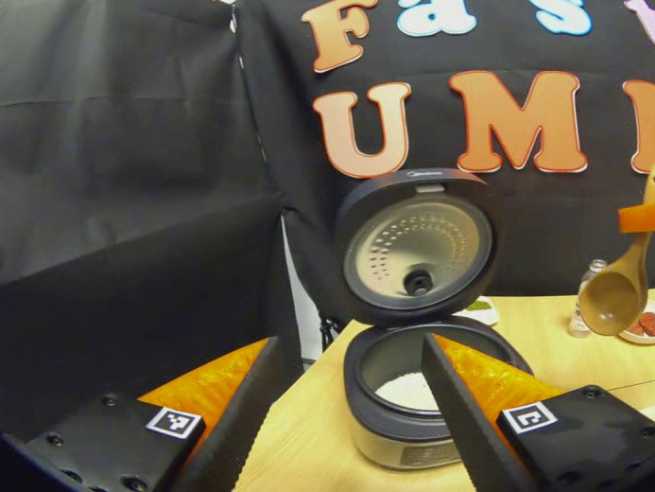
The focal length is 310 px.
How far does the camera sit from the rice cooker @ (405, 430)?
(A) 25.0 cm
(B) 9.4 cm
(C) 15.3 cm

A

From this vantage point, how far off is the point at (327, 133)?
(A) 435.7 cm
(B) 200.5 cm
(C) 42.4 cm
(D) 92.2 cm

D

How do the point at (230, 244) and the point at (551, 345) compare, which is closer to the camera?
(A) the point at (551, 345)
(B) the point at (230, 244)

A

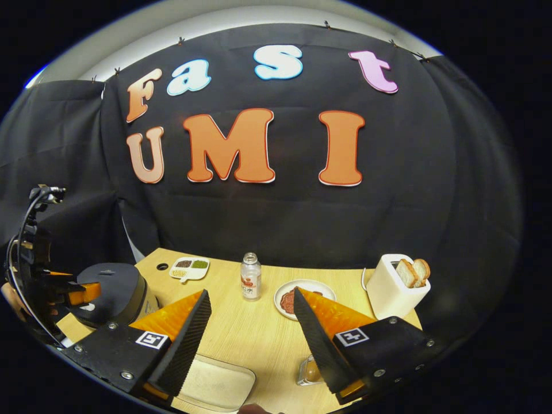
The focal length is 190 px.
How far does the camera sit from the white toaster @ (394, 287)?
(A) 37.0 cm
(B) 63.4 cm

A

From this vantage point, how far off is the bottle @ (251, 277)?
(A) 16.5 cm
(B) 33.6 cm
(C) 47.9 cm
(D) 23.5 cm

C

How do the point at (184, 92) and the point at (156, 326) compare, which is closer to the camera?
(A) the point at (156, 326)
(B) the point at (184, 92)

A

